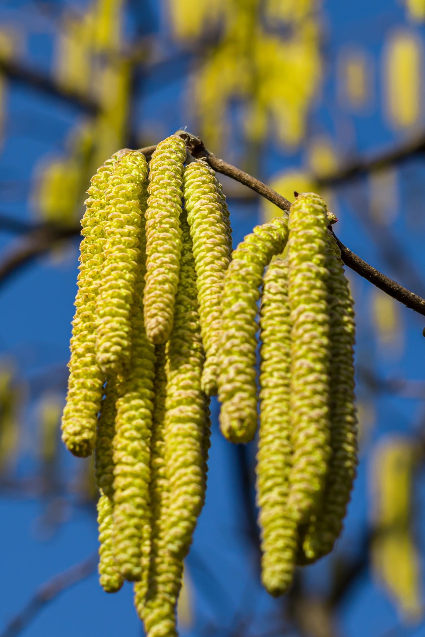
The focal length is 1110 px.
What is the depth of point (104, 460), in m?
0.147
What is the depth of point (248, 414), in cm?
13.6
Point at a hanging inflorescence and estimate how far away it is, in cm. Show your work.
Location: (196, 356)
Endpoints: (173, 631), (176, 134)
Size in pixels = sqrt((176 - 173)**2 + (631 - 134)**2) = 497 px
Physical size ~ 6.5 cm
Distance = focal length * physical size / size in pixels = 1110 * 6.5 / 497 = 14.5 cm
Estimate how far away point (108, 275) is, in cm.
15.0
